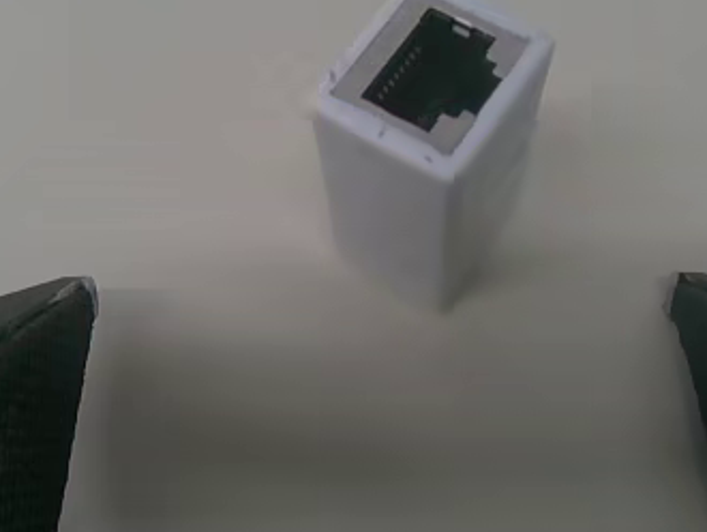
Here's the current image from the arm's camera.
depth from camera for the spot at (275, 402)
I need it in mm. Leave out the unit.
98
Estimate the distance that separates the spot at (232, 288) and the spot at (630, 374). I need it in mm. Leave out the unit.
48
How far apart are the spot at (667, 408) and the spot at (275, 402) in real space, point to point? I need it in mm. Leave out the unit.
45
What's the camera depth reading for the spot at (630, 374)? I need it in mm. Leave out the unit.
100
